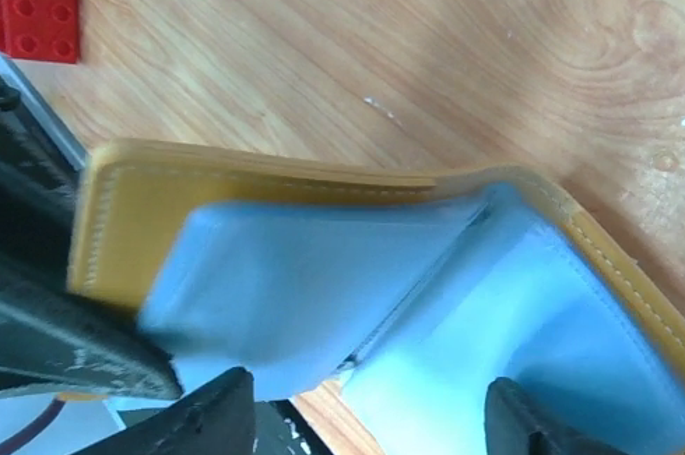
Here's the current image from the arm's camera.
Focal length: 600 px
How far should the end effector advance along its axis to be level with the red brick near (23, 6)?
0.209 m forward.
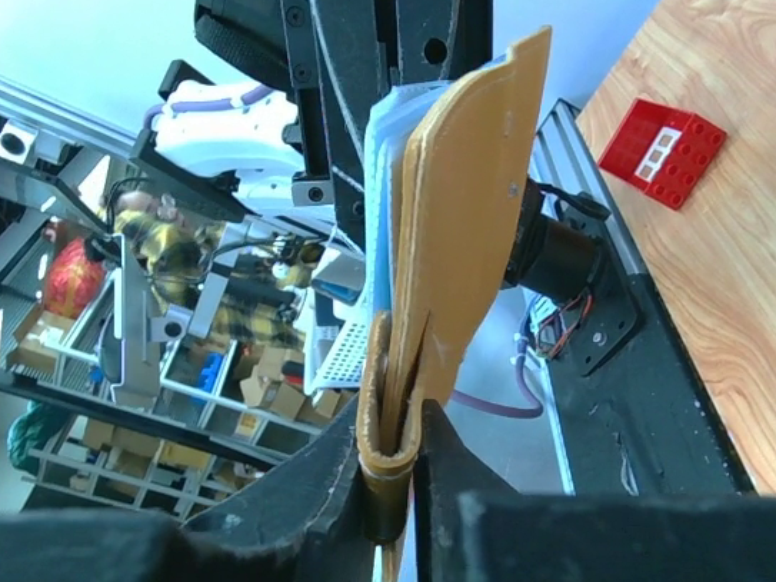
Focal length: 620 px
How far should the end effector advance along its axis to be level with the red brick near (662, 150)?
0.308 m forward.
